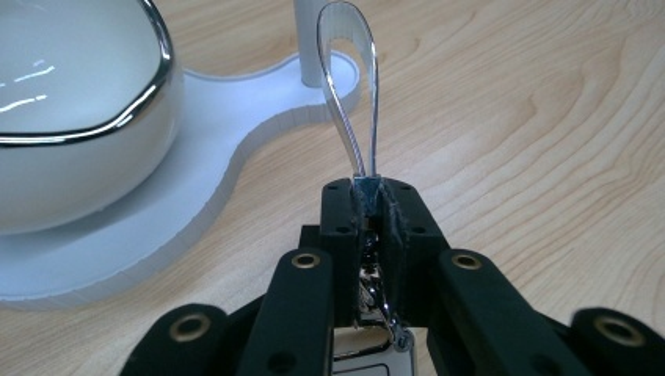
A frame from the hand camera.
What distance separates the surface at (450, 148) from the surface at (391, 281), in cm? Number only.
14.2
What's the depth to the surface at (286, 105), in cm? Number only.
21.3
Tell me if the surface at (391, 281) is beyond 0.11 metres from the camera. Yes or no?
no
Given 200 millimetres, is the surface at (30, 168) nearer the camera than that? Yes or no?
yes
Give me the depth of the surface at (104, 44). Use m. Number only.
0.179
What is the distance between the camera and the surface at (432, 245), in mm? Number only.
78
